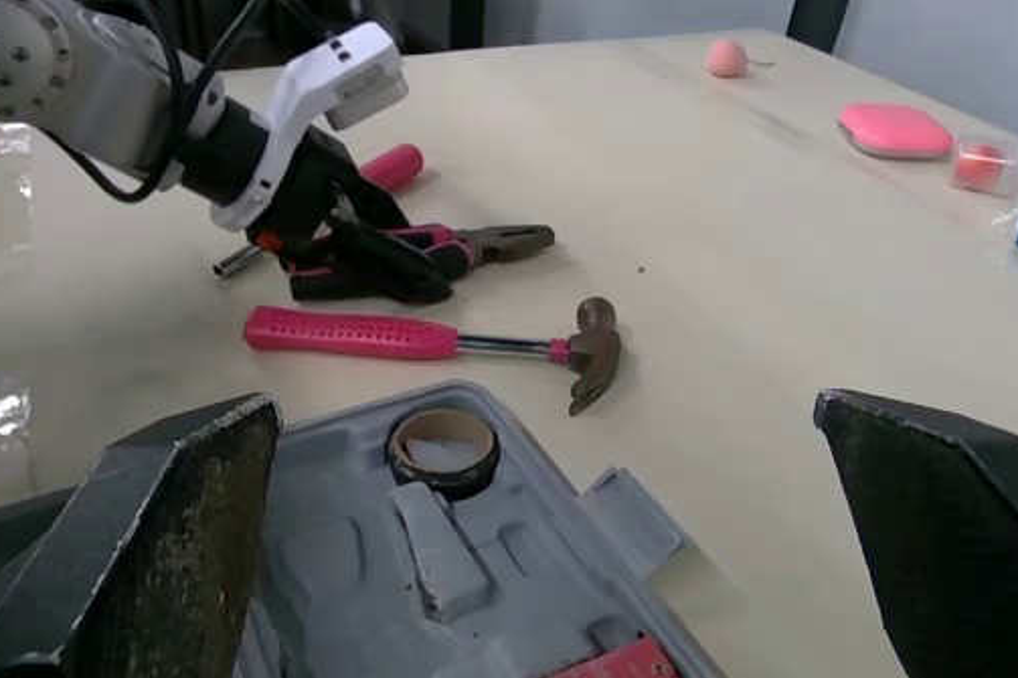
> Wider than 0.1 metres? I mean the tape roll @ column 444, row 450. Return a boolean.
False
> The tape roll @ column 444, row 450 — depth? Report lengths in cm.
31.6
